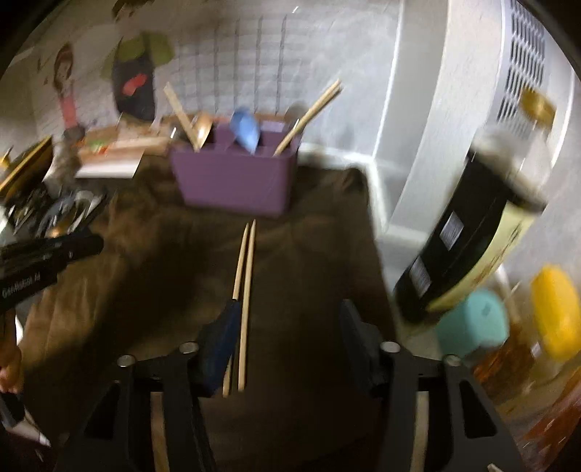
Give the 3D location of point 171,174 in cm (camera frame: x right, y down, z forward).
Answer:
(-23.9, -14.7, 39.0)

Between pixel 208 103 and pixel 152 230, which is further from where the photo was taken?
pixel 208 103

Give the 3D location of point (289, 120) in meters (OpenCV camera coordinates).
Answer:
(0.000, -0.177, 0.279)

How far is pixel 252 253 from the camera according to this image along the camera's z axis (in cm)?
27.1

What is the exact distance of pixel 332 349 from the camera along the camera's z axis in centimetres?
19.6

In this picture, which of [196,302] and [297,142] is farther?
[297,142]

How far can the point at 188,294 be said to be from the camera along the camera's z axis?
23.0cm

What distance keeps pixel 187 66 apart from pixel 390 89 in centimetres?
37.7

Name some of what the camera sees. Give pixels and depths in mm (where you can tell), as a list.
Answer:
- teal container (472, 322): 103 mm
- dark bottle (468, 236): 132 mm
- white appliance (472, 73)

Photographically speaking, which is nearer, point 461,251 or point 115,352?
point 461,251

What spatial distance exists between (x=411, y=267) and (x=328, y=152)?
0.272 meters

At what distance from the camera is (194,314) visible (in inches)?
8.40

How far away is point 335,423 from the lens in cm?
14.4

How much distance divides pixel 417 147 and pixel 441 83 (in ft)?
0.236

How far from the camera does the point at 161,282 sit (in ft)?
0.774

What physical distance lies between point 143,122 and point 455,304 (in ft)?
2.206

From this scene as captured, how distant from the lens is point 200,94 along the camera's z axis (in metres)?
0.341

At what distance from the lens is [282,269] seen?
260 millimetres
